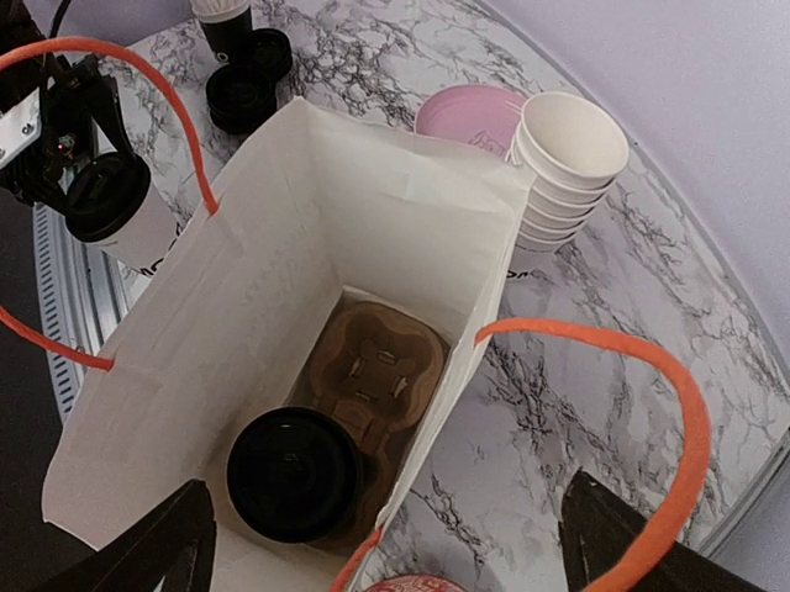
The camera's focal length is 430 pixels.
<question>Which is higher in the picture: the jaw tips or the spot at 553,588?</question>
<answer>The jaw tips</answer>
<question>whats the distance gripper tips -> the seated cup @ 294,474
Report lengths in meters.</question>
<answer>Roughly 0.160 m</answer>
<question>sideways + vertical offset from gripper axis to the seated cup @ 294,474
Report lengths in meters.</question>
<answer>Left: 0.054 m / down: 0.111 m</answer>
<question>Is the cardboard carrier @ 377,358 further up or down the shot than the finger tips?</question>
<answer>Up</answer>
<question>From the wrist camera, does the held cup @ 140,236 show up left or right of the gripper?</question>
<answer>Left</answer>
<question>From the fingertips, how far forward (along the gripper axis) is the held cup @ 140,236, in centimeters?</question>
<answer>Roughly 24.7 cm</answer>
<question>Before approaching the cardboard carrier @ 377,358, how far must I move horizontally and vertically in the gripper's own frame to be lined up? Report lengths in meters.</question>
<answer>Left: 0.007 m / down: 0.132 m</answer>
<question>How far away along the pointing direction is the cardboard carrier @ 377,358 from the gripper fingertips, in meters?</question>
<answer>Roughly 0.256 m</answer>
